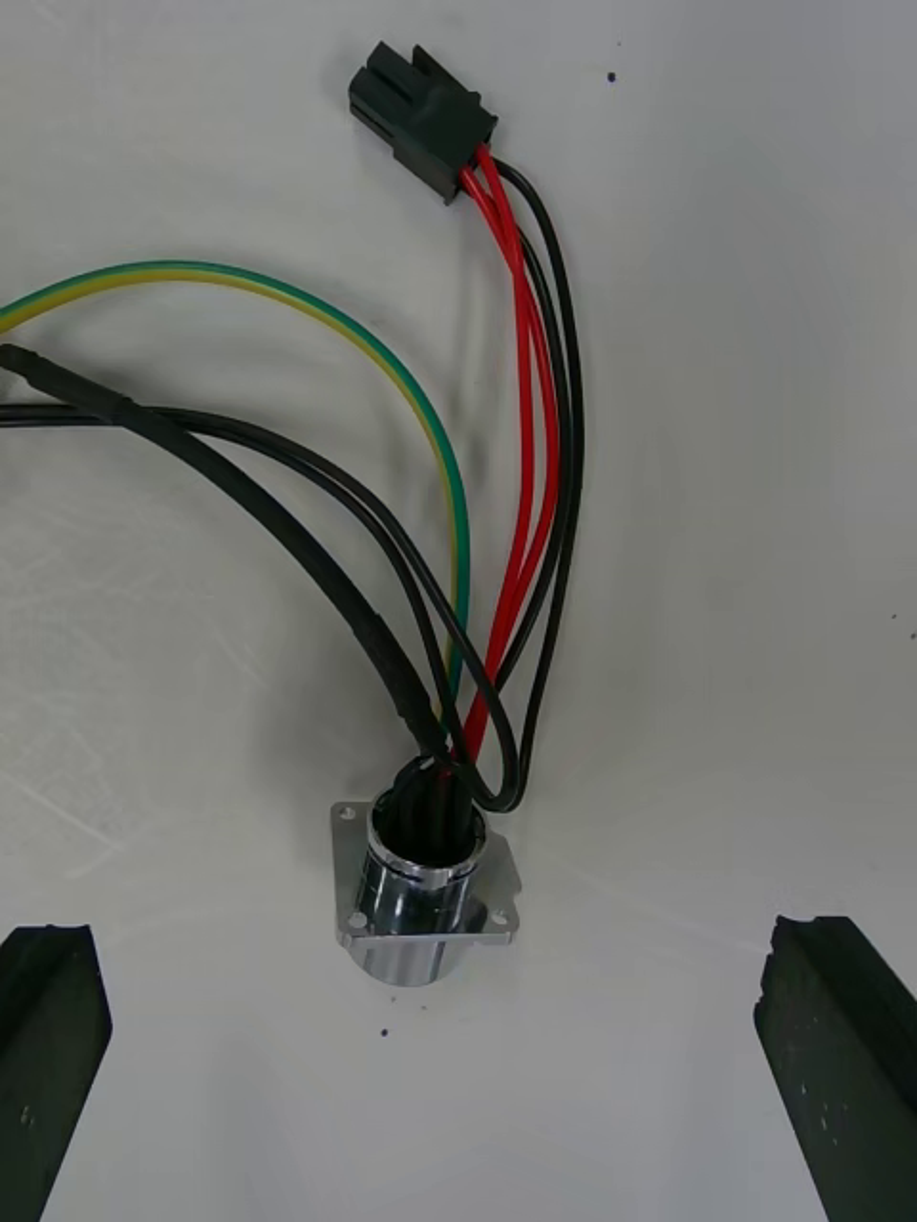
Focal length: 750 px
Operator: Does a 0.03 m opening suffice to grasp the small black plug across its width? Return a boolean.
Robot: True
